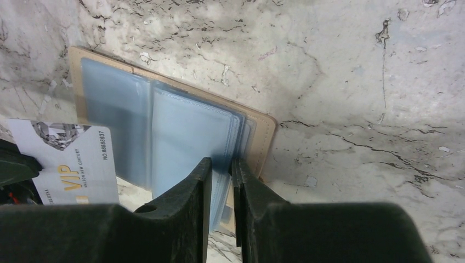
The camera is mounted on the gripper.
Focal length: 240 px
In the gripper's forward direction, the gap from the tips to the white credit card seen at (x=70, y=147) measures 8 mm.
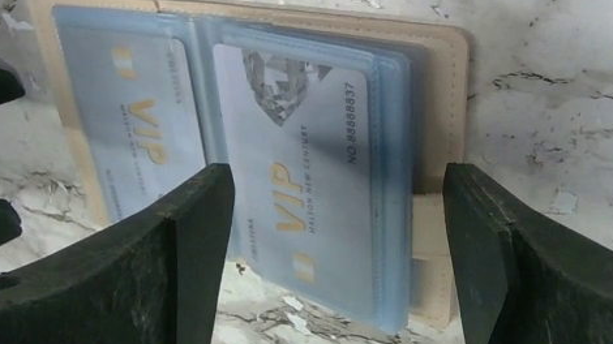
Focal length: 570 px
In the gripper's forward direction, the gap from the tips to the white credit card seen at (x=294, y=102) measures 23 mm.
